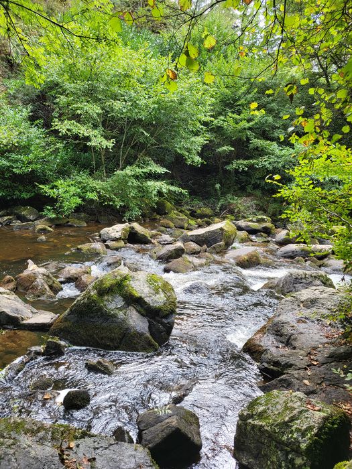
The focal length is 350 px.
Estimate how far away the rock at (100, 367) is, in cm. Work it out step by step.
Opposite edges: (85, 362), (115, 369)
Actual size ≈ 30.0 cm
Size in the image = √((115 - 85)² + (369 - 362)²) = 31 px
Depth = focal length × actual size / size in the image = 350 × 30.0 / 31 = 338.7 cm
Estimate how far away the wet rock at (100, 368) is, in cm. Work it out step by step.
Opposite edges: (85, 362), (114, 369)
Actual size ≈ 29.8 cm
Size in the image = √((114 - 85)² + (369 - 362)²) = 30 px
Depth = focal length × actual size / size in the image = 350 × 29.8 / 30 = 347.7 cm
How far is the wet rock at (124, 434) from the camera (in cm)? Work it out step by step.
Opposite edges: (116, 428), (133, 443)
Actual size ≈ 17.5 cm
Size in the image = √((133 - 116)² + (443 - 428)²) = 23 px
Depth = focal length × actual size / size in the image = 350 × 17.5 / 23 = 266.3 cm
